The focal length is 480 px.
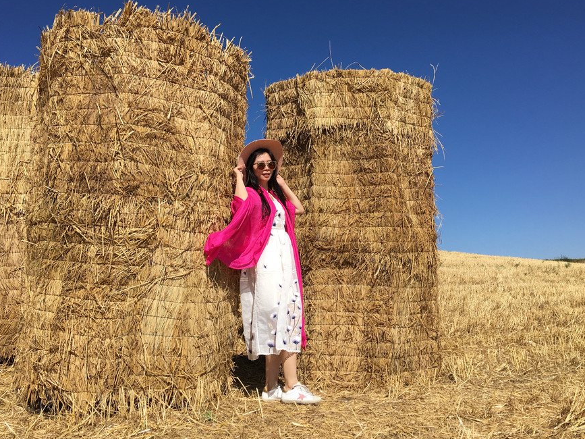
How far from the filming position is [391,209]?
5557 millimetres

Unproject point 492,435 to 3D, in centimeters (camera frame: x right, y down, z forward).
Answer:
(163, 175, 404)

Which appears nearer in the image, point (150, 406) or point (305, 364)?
point (150, 406)

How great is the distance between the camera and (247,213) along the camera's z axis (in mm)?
4681

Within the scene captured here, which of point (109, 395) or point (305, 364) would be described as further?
point (305, 364)

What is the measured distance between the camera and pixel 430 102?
6153 mm

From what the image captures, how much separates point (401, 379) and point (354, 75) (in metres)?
3.53

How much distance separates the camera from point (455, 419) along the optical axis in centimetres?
445

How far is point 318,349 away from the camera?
5.51 meters

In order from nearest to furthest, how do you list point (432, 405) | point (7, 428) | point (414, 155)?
point (7, 428) → point (432, 405) → point (414, 155)

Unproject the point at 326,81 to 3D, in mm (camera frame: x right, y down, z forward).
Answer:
(396, -1626, 5661)

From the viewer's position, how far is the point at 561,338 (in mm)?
7424

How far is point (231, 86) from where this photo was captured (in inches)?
195

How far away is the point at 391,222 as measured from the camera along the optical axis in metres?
5.57

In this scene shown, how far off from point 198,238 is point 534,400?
12.1ft

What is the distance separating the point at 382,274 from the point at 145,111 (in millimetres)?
3112

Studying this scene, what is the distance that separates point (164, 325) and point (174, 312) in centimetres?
15

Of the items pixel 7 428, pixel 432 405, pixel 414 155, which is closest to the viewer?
pixel 7 428

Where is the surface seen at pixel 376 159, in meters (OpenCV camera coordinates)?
(0.97, -0.70, 5.60)

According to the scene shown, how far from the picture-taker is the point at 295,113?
230 inches

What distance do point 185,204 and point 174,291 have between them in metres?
0.81

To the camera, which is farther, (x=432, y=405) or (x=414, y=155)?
(x=414, y=155)

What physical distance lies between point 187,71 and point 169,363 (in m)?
2.71
